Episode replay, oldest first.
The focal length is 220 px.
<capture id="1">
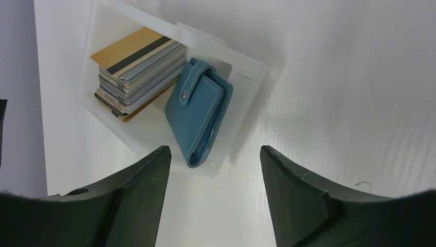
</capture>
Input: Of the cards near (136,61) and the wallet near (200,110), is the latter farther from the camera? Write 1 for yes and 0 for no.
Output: 0
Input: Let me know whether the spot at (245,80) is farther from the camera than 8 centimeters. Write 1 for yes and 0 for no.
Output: 1
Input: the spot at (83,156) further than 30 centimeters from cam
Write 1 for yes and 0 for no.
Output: 1
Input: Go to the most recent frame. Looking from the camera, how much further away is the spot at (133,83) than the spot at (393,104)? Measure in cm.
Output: 5.7
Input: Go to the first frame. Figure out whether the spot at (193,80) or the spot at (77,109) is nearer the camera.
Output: spot at (193,80)
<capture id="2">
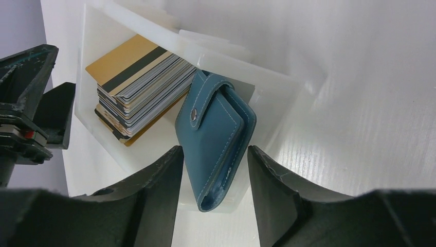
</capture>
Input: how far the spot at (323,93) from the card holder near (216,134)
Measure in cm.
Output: 8.0
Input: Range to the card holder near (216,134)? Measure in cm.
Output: 14.8
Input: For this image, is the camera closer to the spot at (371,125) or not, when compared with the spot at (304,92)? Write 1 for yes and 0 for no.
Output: 1
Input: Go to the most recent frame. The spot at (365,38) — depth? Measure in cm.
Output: 13.5
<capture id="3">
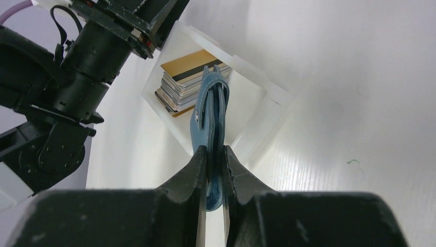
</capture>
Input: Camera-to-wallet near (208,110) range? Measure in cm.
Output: 15.0
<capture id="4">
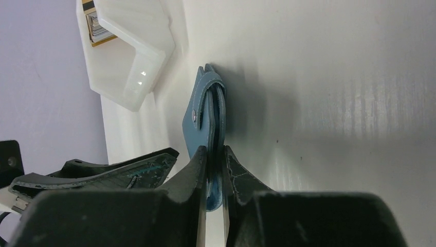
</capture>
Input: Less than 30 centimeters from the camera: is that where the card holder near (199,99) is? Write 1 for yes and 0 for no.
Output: 1
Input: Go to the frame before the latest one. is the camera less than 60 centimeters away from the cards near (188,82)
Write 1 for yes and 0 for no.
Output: 1
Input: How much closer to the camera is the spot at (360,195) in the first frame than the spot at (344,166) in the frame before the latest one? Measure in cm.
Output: 16.2
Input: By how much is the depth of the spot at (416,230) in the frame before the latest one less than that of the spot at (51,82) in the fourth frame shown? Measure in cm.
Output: 42.5
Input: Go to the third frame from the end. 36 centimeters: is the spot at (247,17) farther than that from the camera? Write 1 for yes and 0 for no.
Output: 0
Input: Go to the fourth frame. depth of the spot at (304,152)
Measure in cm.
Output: 13.8
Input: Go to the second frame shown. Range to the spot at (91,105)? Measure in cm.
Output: 21.9
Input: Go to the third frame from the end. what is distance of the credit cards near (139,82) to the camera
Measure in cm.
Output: 18.3
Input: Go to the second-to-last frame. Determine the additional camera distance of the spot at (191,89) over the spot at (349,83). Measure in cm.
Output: 5.9
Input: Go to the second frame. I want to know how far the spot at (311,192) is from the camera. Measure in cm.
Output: 7.2
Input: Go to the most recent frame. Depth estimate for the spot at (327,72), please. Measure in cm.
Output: 12.2
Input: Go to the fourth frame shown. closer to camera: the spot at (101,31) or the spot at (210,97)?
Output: spot at (210,97)
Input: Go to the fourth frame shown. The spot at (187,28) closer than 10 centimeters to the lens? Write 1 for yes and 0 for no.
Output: 0
